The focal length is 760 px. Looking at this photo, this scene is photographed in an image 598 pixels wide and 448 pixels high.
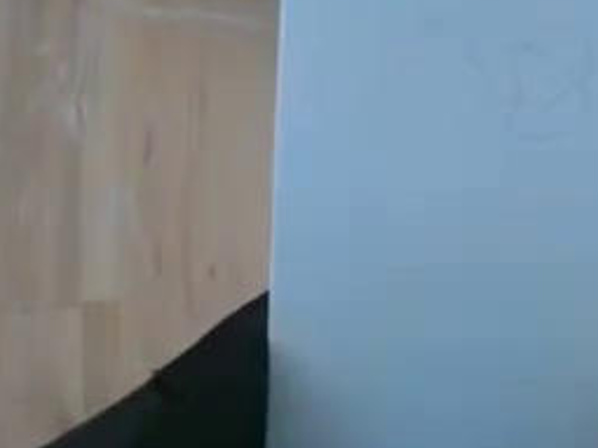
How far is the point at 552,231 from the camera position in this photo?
0.086 m

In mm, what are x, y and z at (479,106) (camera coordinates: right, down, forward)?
(22, -14, 92)

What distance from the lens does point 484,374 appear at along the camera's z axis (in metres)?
0.083

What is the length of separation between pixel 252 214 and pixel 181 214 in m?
0.013

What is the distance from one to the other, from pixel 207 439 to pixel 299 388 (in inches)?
0.80

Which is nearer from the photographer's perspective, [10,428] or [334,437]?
[334,437]

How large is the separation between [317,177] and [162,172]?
0.064m

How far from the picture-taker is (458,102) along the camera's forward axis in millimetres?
93

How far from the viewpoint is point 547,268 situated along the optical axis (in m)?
0.085

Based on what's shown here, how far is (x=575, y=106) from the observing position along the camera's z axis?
0.090 metres

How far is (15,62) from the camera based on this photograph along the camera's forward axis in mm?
163

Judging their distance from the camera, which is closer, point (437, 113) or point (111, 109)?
point (437, 113)

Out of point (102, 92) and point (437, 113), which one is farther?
point (102, 92)

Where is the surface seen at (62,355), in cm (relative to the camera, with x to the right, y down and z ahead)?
(-4.1, 2.3, 14.4)

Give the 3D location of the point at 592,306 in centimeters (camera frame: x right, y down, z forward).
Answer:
(3.3, 0.9, 8.3)

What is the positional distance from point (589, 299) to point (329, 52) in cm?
4.4

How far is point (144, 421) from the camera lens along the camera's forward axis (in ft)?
0.229

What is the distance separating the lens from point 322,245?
0.090 meters

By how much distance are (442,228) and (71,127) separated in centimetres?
9.3

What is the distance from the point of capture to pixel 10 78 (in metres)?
0.162
